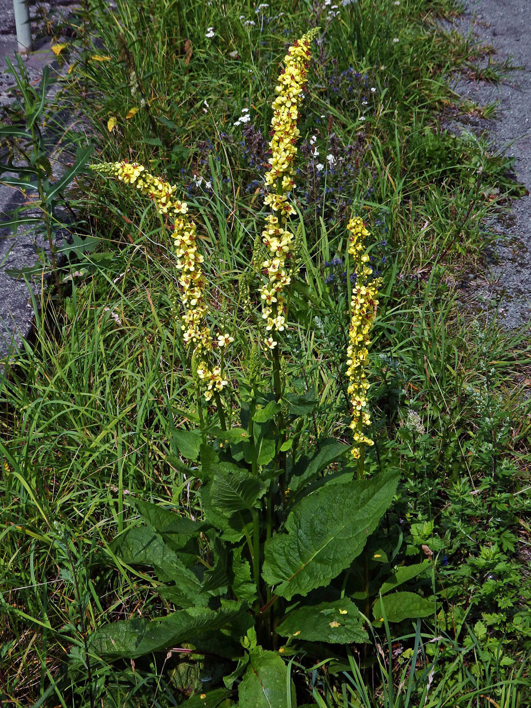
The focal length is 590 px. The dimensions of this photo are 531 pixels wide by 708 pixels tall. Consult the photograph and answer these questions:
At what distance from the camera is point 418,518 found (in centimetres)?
225

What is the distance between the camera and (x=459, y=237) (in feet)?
11.3

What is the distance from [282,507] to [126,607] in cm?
71

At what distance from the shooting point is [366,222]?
11.1 ft

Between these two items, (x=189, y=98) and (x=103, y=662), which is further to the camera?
(x=189, y=98)

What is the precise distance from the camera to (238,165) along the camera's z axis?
357 cm

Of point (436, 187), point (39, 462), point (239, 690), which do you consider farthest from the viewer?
point (436, 187)

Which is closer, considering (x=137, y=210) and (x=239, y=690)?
(x=239, y=690)

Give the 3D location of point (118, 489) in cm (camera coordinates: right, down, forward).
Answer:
(-60, 55, 240)

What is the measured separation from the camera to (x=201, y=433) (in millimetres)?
1982

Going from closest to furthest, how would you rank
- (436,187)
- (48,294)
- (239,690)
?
(239,690) < (48,294) < (436,187)

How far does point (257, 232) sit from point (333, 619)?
7.09ft

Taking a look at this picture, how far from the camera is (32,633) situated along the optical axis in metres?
2.11

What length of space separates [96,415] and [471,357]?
5.92 feet

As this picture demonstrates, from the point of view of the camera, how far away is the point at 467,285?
11.1ft

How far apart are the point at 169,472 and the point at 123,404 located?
1.29ft

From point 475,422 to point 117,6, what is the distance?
3.83 metres

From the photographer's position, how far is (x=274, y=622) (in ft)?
6.69

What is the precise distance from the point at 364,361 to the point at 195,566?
0.96m

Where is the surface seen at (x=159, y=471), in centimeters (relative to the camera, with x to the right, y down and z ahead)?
(-47, 51, 258)

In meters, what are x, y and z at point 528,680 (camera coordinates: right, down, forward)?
(0.86, 1.06, 1.92)

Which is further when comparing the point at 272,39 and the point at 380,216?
the point at 272,39

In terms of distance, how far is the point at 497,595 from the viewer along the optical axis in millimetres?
2082
